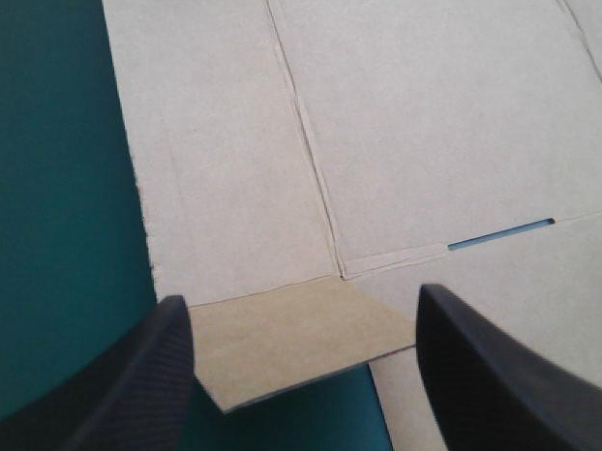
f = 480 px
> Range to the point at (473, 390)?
8.8 cm.
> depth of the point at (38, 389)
25.7 cm.
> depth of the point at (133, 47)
29.4 cm.
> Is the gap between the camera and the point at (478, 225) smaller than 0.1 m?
No.
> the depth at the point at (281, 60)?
29.1 cm.
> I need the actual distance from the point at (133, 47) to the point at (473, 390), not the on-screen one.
28.4 cm.
